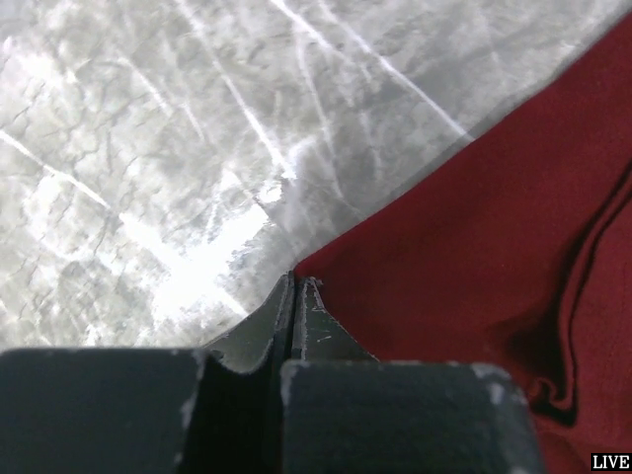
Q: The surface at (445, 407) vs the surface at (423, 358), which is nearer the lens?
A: surface at (445, 407)
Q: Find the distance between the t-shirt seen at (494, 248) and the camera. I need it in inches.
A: 5.6
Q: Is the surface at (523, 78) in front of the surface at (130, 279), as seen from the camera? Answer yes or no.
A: Yes
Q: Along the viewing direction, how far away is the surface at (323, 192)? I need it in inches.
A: 5.7
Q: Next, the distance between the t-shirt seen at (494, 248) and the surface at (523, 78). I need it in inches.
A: 2.4
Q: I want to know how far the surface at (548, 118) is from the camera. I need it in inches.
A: 5.3
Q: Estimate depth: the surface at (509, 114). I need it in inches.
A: 5.4
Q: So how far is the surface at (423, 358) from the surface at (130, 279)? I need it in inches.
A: 4.8
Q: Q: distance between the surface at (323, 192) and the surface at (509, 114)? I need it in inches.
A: 2.8
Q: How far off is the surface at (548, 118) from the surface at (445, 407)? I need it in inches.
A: 5.4
